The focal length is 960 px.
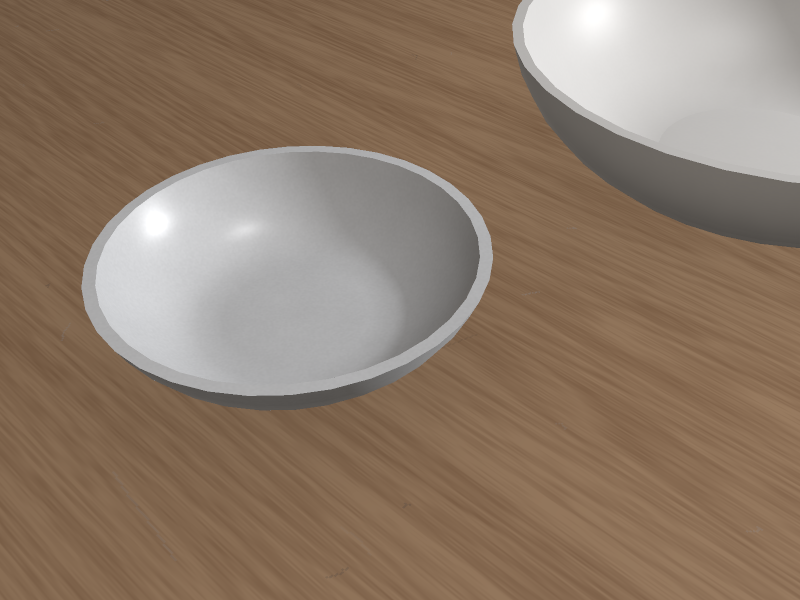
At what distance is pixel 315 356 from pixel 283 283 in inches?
1.15

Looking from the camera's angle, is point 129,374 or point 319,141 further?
point 319,141

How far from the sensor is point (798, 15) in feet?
1.048

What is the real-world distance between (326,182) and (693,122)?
0.403ft

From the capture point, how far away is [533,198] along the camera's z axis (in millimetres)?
280

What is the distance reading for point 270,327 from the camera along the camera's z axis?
0.765 ft

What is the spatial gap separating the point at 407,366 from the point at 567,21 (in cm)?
15.5

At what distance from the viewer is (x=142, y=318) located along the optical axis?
0.741ft

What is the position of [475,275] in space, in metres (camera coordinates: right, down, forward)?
(0.017, -0.005, 0.217)

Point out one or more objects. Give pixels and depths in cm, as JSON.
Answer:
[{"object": "bowl", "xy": [288, 276], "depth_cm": 24.8}]

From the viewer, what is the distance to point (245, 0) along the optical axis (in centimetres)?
39.6

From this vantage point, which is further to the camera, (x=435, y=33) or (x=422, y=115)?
(x=435, y=33)

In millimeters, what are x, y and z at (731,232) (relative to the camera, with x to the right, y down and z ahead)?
(81, -16, 235)

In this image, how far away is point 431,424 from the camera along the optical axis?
213 millimetres

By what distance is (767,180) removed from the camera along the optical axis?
0.209 meters

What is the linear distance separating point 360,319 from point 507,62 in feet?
0.500

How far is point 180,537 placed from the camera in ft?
0.628

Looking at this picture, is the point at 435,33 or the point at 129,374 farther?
the point at 435,33
